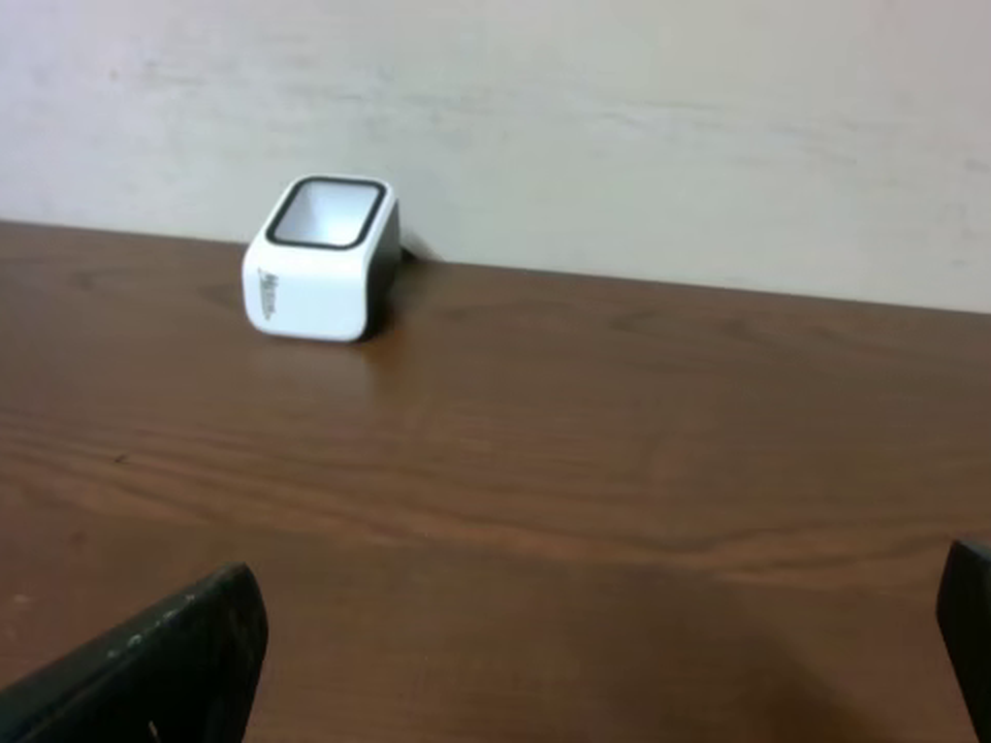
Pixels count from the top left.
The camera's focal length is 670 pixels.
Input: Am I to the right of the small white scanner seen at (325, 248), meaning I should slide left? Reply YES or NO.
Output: YES
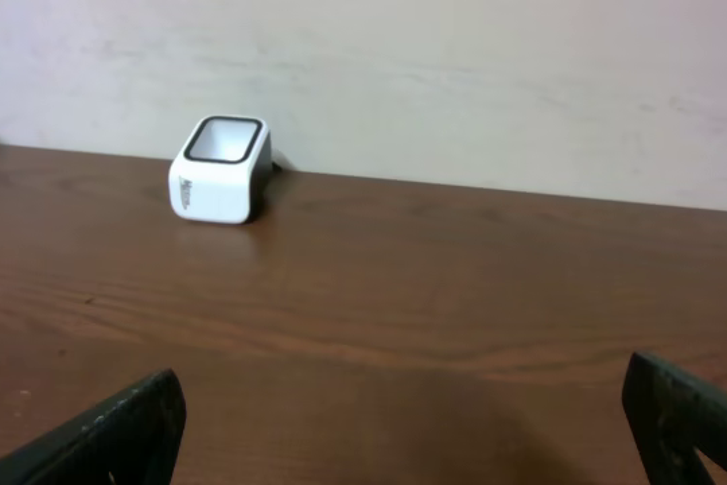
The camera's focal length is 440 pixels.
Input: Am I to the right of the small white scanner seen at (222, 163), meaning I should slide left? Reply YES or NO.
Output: YES
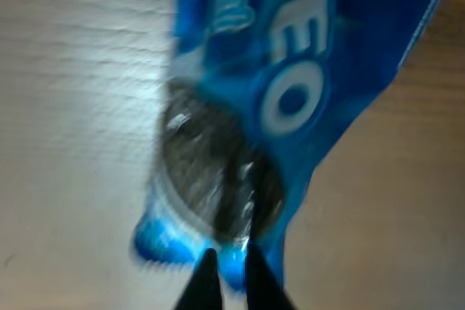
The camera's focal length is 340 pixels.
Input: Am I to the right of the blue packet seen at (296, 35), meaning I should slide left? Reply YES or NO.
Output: NO
